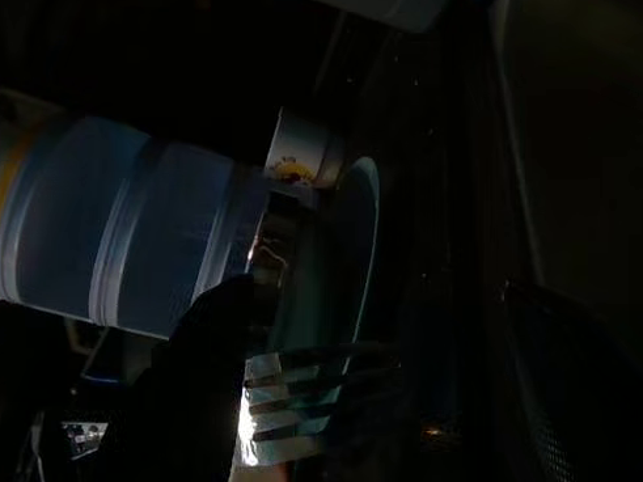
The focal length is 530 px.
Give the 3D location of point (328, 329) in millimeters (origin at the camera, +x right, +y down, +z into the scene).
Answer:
(4, 57, 342)

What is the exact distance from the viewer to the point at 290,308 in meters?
0.334

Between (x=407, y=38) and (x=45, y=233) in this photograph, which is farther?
(x=45, y=233)

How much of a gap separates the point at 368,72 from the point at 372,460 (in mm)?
417

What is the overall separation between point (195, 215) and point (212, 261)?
0.173 feet

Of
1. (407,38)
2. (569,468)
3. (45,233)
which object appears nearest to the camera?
(569,468)

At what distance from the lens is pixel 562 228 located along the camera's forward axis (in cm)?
23.9

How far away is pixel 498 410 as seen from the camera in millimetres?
186

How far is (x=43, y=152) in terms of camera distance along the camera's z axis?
534mm

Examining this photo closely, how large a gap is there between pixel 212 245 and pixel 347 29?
264 millimetres

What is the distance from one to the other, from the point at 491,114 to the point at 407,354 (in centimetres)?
14.2

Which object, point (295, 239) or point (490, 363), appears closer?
point (490, 363)

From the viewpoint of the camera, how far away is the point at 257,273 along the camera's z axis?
0.332 m

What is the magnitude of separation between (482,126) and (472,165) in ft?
0.107

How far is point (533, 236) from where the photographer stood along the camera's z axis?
0.232 m

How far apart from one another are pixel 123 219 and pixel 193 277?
0.302 feet

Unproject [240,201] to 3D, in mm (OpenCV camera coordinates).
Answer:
(-89, -44, 576)

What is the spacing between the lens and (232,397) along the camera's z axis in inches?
3.42

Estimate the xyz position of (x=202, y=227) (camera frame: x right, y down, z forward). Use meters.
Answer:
(-0.127, -0.015, 0.562)

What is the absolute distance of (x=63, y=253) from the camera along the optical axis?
0.529m

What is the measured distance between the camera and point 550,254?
22.9cm

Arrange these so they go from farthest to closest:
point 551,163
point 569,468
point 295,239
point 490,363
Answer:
point 295,239, point 551,163, point 490,363, point 569,468

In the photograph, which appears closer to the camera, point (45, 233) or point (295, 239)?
point (295, 239)
